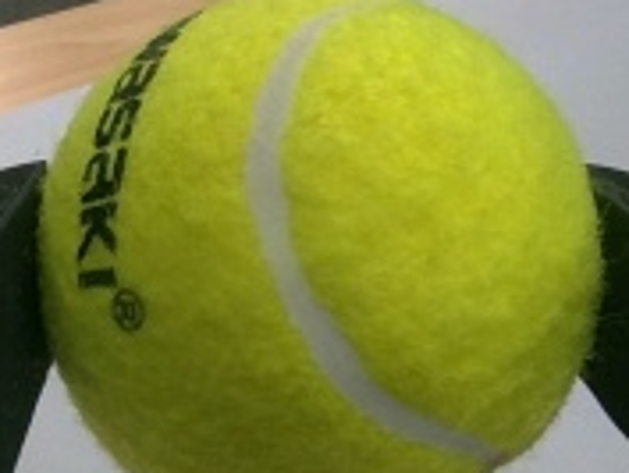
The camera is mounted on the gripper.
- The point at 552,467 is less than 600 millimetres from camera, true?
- Yes
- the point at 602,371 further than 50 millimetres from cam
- Yes
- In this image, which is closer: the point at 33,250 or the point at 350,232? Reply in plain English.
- For the point at 33,250 versus the point at 350,232, closer to the camera is the point at 350,232.
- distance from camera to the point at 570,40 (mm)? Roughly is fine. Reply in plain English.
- The scene depth at the point at 570,40 is 506 millimetres.
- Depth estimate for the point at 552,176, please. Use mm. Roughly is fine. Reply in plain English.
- From the viewpoint of this photo, the point at 552,176 is 86 millimetres away.
